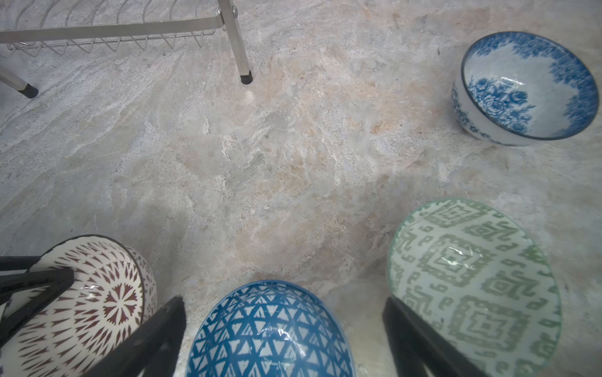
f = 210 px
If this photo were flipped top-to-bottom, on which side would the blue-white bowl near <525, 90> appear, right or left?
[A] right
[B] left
A

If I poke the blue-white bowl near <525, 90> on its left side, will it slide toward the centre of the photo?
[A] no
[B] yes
A

